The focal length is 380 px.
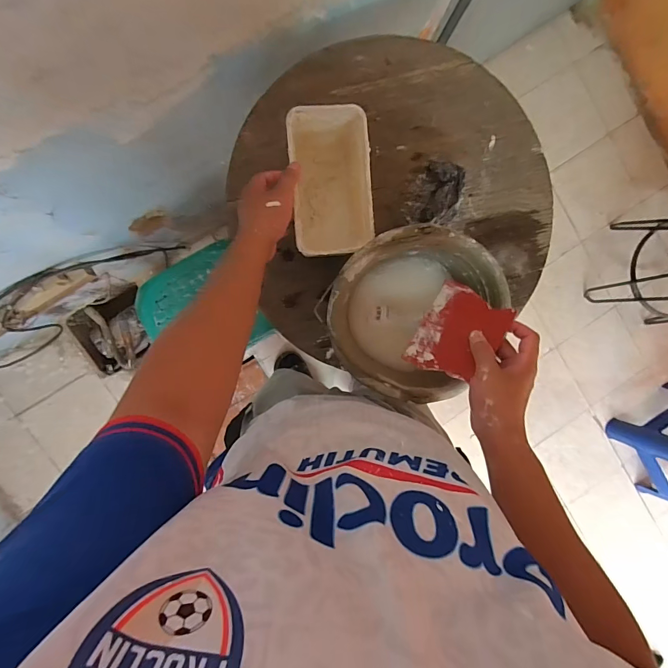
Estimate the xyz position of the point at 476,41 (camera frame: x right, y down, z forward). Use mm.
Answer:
(552, -1133, 1485)

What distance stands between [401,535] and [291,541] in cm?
9.0

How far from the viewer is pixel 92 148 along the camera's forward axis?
632mm

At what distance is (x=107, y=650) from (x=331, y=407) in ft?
1.005

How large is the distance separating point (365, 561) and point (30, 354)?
153.0cm

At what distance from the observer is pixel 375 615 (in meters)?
0.186

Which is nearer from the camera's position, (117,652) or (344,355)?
(117,652)

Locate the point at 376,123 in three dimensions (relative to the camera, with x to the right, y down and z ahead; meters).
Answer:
(0.075, -0.376, 0.682)

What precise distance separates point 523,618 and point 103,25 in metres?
0.727

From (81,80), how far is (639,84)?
2.106 metres

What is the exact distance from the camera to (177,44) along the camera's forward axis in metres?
0.559

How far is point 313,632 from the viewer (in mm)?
172

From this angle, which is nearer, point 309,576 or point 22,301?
point 309,576

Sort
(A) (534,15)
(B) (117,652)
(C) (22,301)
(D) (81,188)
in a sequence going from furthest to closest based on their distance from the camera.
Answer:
(A) (534,15) > (C) (22,301) > (D) (81,188) > (B) (117,652)

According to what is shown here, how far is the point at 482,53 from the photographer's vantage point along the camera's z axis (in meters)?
1.513

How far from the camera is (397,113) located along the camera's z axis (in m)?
0.680

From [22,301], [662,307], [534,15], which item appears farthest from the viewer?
[662,307]

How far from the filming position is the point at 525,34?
1.506 m

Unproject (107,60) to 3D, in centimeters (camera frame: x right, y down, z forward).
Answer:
(-30.1, -36.3, 50.9)

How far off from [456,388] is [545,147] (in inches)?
59.15

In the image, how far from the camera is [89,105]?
53.5 centimetres

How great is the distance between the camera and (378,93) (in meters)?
0.669

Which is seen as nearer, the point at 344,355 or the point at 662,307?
the point at 344,355
